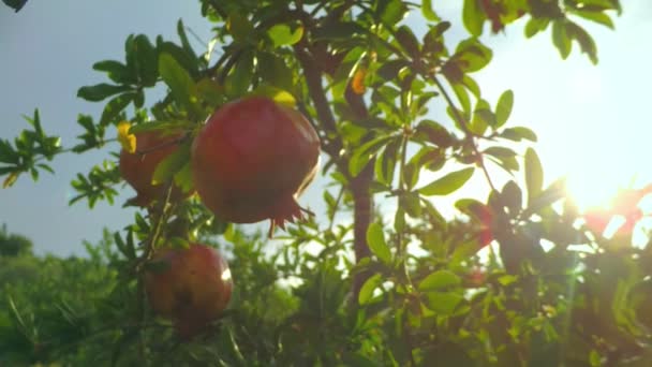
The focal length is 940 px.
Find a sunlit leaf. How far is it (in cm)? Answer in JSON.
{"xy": [447, 182], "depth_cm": 74.9}
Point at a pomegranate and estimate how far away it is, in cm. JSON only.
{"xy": [254, 161], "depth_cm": 59.5}
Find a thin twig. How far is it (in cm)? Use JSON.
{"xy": [464, 130], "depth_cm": 69.7}
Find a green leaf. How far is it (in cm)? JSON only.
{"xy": [178, 82], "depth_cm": 61.5}
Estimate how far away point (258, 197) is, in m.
0.610
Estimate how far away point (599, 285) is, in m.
0.588
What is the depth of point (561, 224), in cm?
62.6
